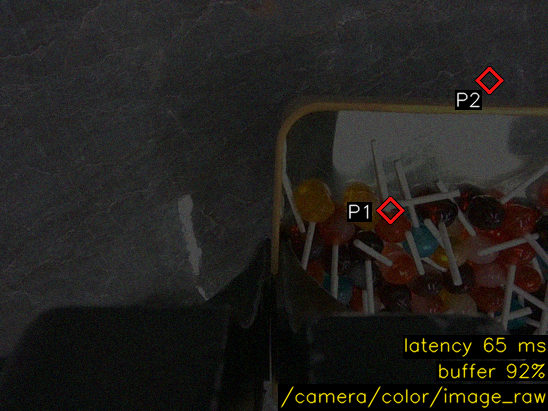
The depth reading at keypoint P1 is 15.5 cm.
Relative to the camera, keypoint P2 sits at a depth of 24.2 cm.
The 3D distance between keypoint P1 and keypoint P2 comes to 16.3 cm.
